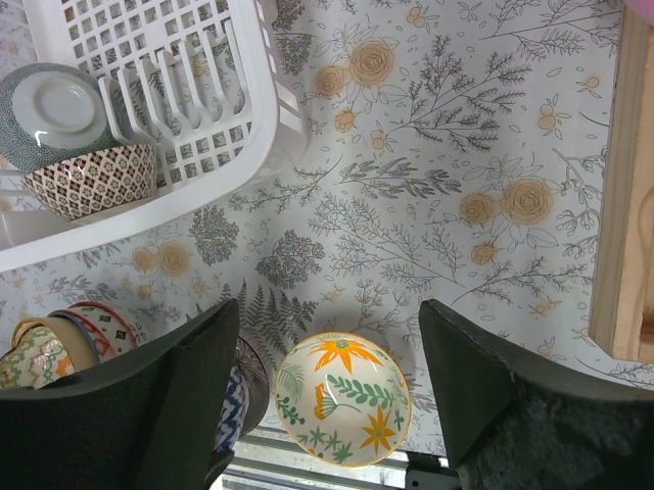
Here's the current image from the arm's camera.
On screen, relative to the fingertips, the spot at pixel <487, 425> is lower.
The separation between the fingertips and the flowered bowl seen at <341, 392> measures 274 mm.
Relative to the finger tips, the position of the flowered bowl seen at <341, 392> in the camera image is lower.
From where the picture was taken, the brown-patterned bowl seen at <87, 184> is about 332 mm away.
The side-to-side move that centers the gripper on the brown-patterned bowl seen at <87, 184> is 203 mm left.
